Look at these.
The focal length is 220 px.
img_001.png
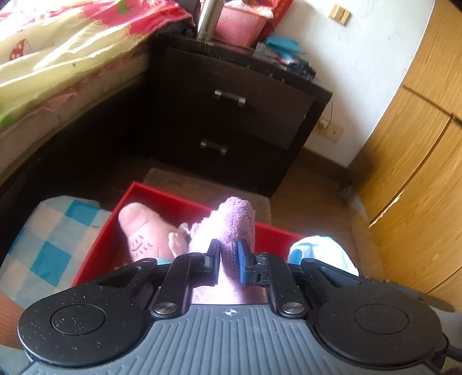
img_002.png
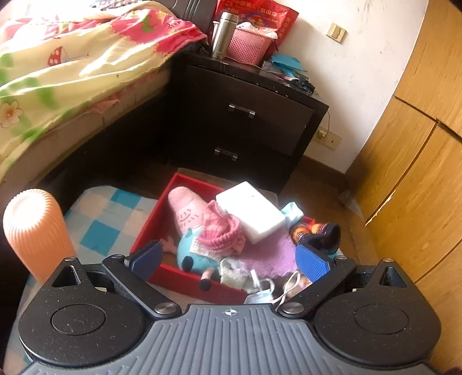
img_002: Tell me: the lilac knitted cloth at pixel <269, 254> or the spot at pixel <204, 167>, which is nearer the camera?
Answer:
lilac knitted cloth at pixel <269, 254>
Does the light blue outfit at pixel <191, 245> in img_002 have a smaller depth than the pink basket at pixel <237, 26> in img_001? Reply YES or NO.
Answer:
YES.
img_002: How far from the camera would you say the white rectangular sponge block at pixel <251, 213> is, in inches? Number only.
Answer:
12.1
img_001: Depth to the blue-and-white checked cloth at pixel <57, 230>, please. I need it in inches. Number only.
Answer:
9.8
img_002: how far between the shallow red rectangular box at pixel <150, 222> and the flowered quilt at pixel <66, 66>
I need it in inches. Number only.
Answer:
15.9
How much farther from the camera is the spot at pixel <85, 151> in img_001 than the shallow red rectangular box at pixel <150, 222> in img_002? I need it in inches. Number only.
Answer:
4.7
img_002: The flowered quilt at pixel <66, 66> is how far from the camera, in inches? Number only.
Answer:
12.0
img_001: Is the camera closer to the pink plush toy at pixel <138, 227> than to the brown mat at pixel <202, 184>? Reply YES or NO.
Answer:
YES.
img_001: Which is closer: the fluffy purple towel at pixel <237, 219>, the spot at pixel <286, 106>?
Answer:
fluffy purple towel at pixel <237, 219>
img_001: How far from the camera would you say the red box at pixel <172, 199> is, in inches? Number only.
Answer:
11.3
